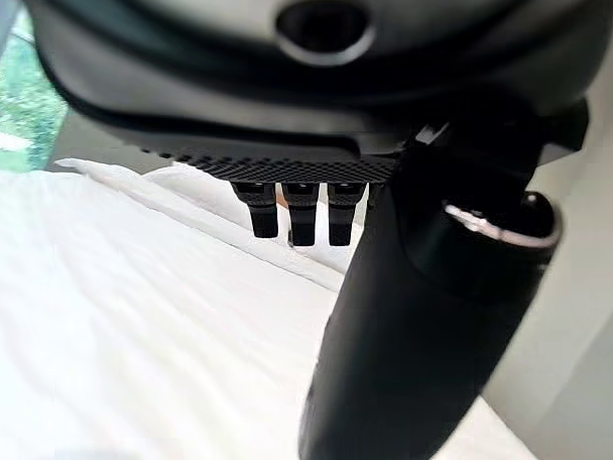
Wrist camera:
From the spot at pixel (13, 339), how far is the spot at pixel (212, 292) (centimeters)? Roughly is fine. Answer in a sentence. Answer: The spot at pixel (13, 339) and the spot at pixel (212, 292) sit about 30 cm from each other.
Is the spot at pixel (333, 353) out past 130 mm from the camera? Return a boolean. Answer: False
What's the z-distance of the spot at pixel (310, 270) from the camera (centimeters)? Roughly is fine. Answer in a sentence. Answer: The camera is separated from the spot at pixel (310, 270) by 99 cm.
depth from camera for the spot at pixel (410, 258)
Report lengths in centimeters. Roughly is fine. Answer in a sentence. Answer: In camera coordinates, the spot at pixel (410, 258) has a depth of 5 cm.
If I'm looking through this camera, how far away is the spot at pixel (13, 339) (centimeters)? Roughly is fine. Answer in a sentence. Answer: From the viewpoint of this photo, the spot at pixel (13, 339) is 34 cm away.
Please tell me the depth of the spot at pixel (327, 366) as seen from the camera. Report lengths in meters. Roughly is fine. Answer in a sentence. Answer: The spot at pixel (327, 366) is at a depth of 0.06 m.
